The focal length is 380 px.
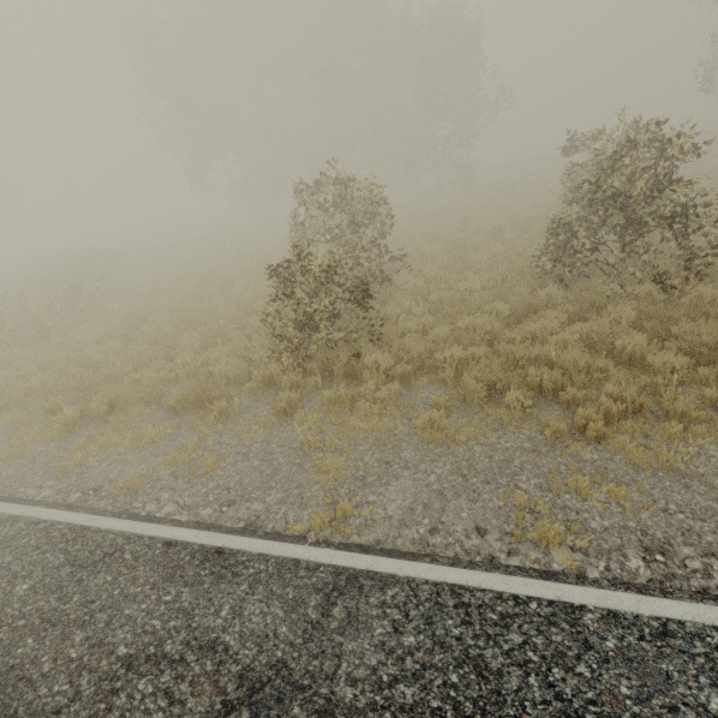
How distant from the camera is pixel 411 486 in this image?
484 centimetres

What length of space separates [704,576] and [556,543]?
1137mm

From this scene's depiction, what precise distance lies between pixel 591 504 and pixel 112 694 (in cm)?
476

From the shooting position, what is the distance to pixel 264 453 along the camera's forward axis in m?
5.87

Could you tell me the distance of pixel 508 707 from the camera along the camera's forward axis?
8.87ft

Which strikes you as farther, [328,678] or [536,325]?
[536,325]

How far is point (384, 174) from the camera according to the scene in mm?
32405

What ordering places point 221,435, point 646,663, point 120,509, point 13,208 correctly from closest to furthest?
point 646,663 < point 120,509 < point 221,435 < point 13,208

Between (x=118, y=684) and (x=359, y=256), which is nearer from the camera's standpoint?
(x=118, y=684)

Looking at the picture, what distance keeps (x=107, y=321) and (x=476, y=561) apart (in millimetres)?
14347

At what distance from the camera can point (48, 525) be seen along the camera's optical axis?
197 inches

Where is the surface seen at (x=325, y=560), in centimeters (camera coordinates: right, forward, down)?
(-34, 395, 205)

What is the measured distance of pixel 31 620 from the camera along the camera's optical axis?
3803 millimetres

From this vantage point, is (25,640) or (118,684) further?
(25,640)

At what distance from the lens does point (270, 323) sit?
7285mm

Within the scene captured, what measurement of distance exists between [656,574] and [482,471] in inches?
72.3

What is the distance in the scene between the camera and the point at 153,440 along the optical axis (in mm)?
6678

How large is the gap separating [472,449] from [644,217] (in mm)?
6632

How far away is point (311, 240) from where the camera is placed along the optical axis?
10129mm

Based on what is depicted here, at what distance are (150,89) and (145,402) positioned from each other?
1237 inches

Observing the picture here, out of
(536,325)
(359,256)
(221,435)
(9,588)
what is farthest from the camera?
(359,256)

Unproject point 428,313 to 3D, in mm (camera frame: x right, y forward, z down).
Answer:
(1775, 9938, -1170)
